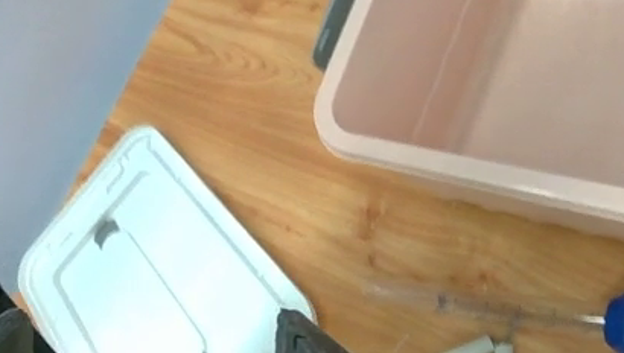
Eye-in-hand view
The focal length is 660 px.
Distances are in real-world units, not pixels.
Tell me how far it is between the spot at <528, 69> and the spot at <452, 60>. Tell me briefly. 5.3 centimetres or so.
Please tell me the depth of the spot at <35, 105> as seen from the camera. Tell me briefly. About 65.4 centimetres.
Estimate depth: the spot at <528, 69>. Tell me briefly. 49.9 centimetres.
Does the spot at <452, 60> appear deeper in the image than the spot at <318, 113>? Yes or no? yes
Depth estimate for the spot at <194, 311>, please. Tell me briefly. Depth: 54.0 centimetres.
What's the distance from my viewpoint to the spot at <361, 93>? Tell me briefly. 40.4 centimetres from the camera.
Quick one: depth of the spot at <334, 285>? Tell me briefly. Roughly 50.2 centimetres from the viewpoint.
Could you tell me how far apart the spot at <194, 311> and the spot at <334, 285> really are? Tell me briefly. About 12.5 centimetres.
